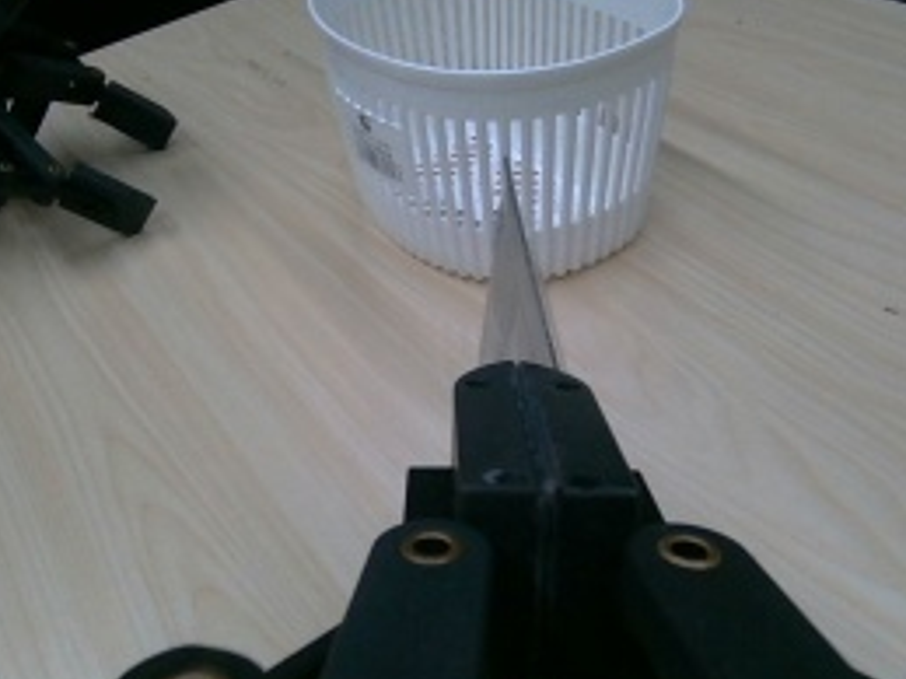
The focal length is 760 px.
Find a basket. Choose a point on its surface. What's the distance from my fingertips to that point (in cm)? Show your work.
Where the fingertips would meet: pixel (499, 411), depth ≈ 11.2 cm
Basket: pixel (494, 96), depth ≈ 26.1 cm
Forward = object depth - fingertip depth = 26.1 - 11.2 = 14.9 cm
Right of the fingertips ≈ 1.0 cm
Down from the fingertips ≈ -9.9 cm
Distance = √(forward² + right² + down²) = √(14.9² + 1.0² + (-9.9)²) = 17.9 cm
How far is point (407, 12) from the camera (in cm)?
37.5
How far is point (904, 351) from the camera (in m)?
0.287
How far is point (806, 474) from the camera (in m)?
0.255
